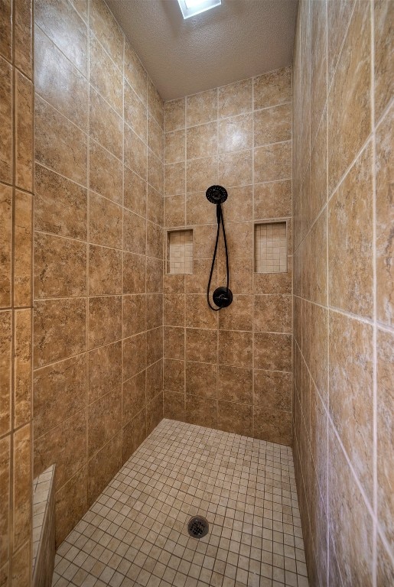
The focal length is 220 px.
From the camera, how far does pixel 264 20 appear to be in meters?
1.33

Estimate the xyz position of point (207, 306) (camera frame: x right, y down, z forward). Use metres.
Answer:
(0.09, 0.10, 1.85)

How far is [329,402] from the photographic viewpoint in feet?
1.93

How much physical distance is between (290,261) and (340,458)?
4.44 feet

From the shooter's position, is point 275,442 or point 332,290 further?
point 275,442

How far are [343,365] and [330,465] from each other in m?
0.30

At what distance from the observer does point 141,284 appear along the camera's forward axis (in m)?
1.64

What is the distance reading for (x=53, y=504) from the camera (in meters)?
0.94

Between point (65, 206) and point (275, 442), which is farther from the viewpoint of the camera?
point (275, 442)

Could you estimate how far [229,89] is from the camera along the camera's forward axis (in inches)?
70.0

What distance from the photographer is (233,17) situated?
1.32 metres

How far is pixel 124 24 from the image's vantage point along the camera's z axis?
4.50 feet

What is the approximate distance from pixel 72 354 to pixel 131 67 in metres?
1.86

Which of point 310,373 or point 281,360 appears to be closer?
point 310,373

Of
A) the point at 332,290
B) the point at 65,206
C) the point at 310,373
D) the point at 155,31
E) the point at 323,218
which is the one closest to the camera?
the point at 332,290

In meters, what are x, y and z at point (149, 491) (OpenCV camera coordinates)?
(-0.27, 1.12, 1.27)

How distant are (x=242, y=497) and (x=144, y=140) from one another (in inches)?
94.4

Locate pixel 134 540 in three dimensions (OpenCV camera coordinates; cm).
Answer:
(-29, 113, 103)

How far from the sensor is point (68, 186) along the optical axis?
105 centimetres

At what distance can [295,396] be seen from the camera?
55.4 inches

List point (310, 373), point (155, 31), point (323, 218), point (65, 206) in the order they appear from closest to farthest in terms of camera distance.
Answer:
point (323, 218) < point (310, 373) < point (65, 206) < point (155, 31)

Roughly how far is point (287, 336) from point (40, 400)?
4.94 ft

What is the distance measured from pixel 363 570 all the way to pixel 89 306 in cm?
123
